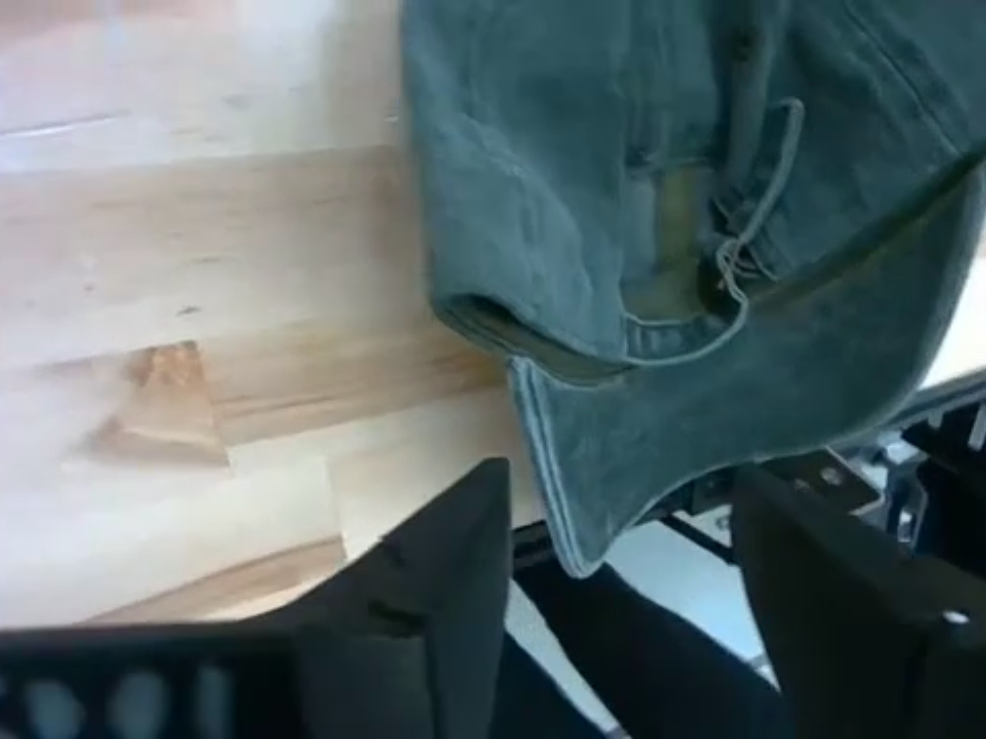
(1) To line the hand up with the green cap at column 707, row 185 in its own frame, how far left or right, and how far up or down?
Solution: right by 38 mm, up by 38 mm
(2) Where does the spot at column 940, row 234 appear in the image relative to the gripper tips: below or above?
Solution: above
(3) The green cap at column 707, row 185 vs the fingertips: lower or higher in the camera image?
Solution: higher
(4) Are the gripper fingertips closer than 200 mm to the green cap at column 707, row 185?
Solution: yes
